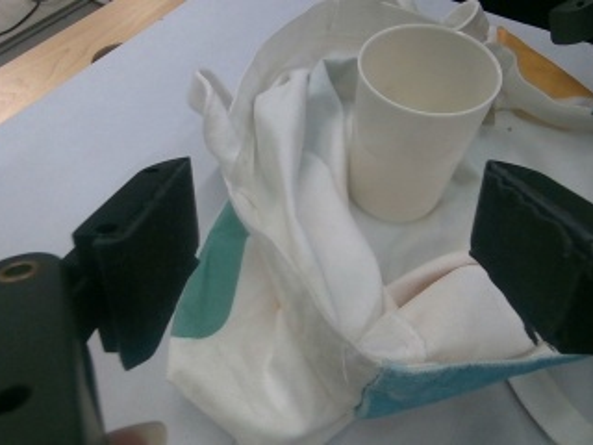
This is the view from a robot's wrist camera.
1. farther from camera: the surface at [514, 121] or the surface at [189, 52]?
The surface at [189, 52].
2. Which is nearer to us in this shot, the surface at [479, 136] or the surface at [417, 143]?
The surface at [417, 143].
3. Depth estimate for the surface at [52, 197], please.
287 millimeters.
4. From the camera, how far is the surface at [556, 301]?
78 millimeters.
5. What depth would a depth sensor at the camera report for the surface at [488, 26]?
300 millimeters.
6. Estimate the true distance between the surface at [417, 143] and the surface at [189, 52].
262 millimeters.
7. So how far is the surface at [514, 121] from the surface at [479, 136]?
29 millimeters.
